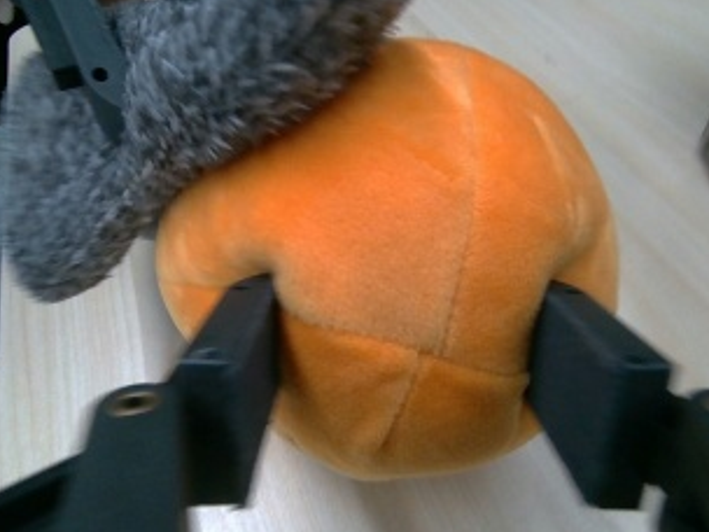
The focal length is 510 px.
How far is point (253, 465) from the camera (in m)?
0.08
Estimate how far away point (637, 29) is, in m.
0.36
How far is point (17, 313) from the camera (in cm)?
23.1
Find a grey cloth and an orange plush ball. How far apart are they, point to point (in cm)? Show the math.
Grey cloth: pixel (241, 57), depth ≈ 9.4 cm
Orange plush ball: pixel (413, 211), depth ≈ 8.2 cm
Gap across the image ≈ 4.3 cm
Depth gap = 9.4 − 8.2 = 1.2 cm
Total distance = √(gap across the image² + depth gap²) = √(4.3² + 1.2²) = 4.5 cm
